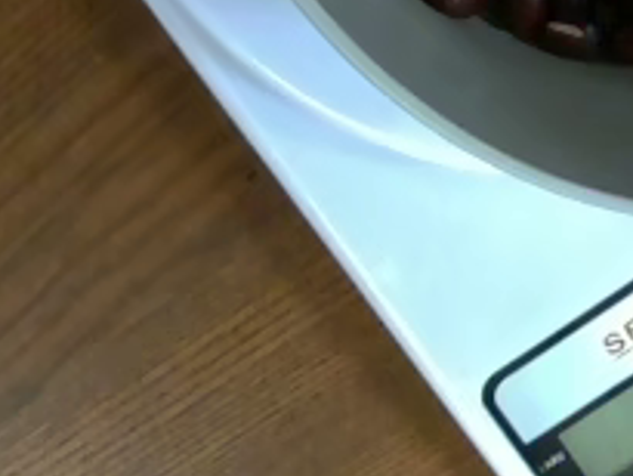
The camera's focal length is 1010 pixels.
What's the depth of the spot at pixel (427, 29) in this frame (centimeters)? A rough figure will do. Approx. 12 centimeters
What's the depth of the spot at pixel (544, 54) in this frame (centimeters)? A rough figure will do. Approx. 13 centimeters
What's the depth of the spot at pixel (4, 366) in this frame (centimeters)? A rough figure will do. Approx. 19 centimeters
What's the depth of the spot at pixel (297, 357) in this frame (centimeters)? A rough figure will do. Approx. 20 centimeters
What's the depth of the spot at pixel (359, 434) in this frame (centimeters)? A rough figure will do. Approx. 20 centimeters
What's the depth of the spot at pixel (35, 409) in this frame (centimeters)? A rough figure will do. Approx. 19 centimeters
